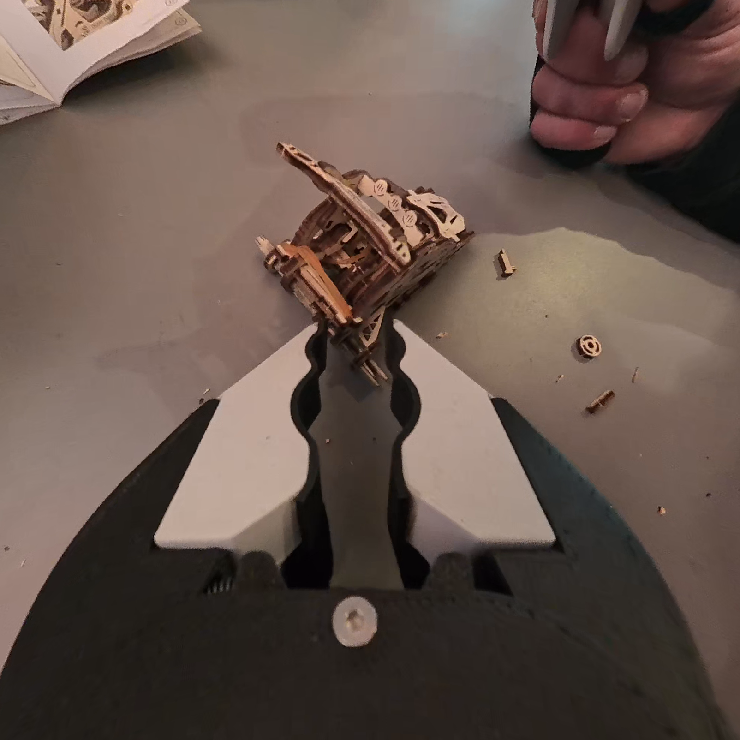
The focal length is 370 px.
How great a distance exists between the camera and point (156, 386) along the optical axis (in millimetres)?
151

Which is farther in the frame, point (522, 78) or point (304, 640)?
point (522, 78)

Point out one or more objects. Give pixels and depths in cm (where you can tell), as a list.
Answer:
- grey table [106,255]: 16.4 cm
- open instruction booklet [34,6]: 18.5 cm
- peg [600,401]: 19.6 cm
- small ring [588,346]
- part-built wooden model [360,246]: 15.1 cm

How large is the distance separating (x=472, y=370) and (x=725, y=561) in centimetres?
15.1

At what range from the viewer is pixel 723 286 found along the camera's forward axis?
10.03 inches

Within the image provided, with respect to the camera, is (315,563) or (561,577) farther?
(315,563)

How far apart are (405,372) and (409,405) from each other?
1.0 centimetres

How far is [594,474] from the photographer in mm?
186

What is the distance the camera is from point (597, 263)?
235mm

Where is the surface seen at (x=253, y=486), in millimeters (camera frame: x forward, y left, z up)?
(71, 23, -23)

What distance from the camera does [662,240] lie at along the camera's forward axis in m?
0.256

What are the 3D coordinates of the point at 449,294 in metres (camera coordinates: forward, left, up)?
(0.202, -0.042, 0.041)

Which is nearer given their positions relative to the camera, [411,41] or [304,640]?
[304,640]

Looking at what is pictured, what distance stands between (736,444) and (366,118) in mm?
285

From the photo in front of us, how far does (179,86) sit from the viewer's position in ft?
0.671

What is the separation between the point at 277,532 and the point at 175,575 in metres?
0.017

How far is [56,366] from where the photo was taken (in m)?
0.145

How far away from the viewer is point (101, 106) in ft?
0.619
